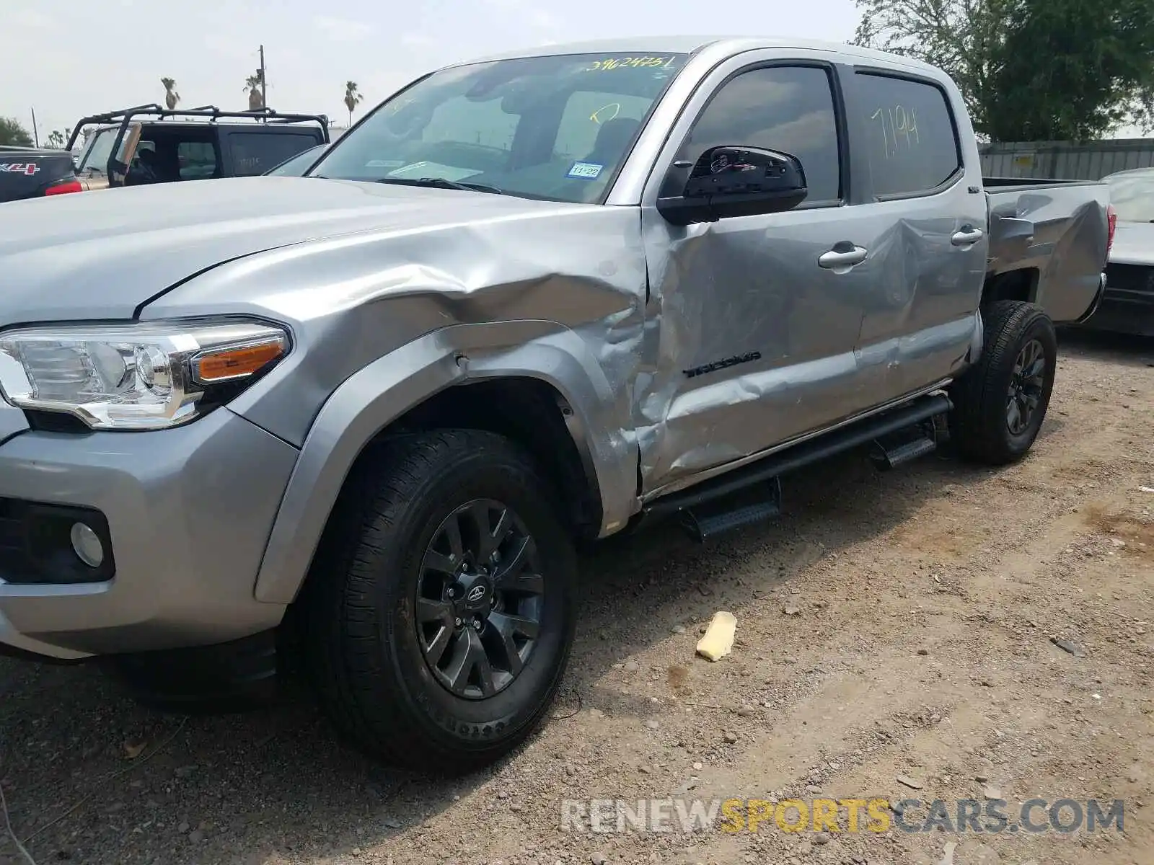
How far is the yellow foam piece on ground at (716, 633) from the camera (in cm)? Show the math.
Opposite edges: (732, 613), (705, 659)
True size ≈ 17.4 cm
Size in pixels = √((732 - 705)² + (659 - 613)²) = 53 px
Focal length ≈ 1010 px
Distance = focal length × true size / size in pixels = 1010 × 17.4 / 53 = 331.6 cm
